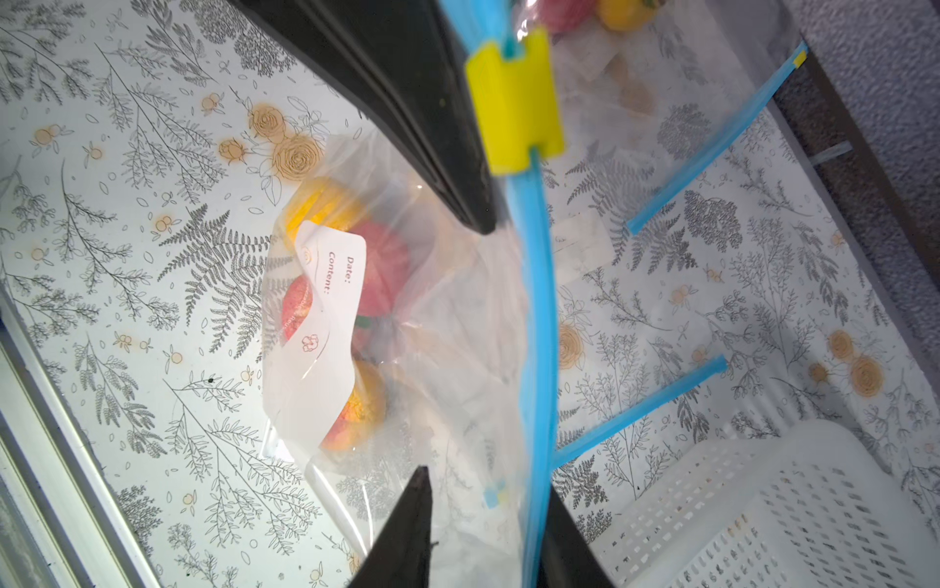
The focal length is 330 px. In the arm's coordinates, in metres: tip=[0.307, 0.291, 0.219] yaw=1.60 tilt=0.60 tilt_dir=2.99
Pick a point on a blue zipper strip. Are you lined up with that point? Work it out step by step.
Blue zipper strip: pixel (749, 113)
Going straight down, the gripper lands at: (448, 386)
Gap right in the picture ≈ 0.313 m
Gap up in the picture ≈ 0.264 m
Picture right, in the arm's axes = (cos(yaw), sin(yaw)) = (cos(1.60), sin(1.60)) = (-0.029, 1.000)
Picture up, in the arm's axes = (-sin(yaw), cos(yaw)) = (-1.000, -0.029)
Move = gap right × picture right + gap up × picture up = 0.313 × (-0.029, 1.000) + 0.264 × (-1.000, -0.029) = (-0.273, 0.305) m
Target = tip + move = (0.307, 0.291) + (-0.273, 0.305) = (0.034, 0.596) m
Distance to move = √((-0.273)² + 0.305²) = 0.409 m
Lined up (within 0.02 m)? 0.409 ≥ 0.02, so no
